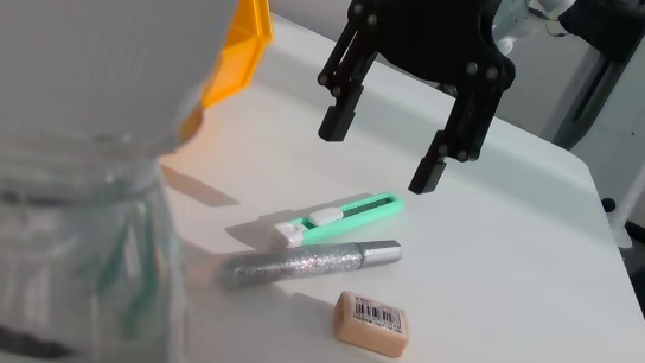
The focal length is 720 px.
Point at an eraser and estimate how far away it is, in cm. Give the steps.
Location: (372, 322)
Edge pixels: (334, 313), (408, 337)
Size in pixels = √((408 − 334)² + (337 − 313)²) = 78 px
Actual size ≈ 3.5 cm
Distance = focal length × actual size ÷ size in pixels = 720 × 3.5 ÷ 78 = 32.3 cm
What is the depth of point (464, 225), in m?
0.483
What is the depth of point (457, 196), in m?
0.524
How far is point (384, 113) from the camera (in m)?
0.624
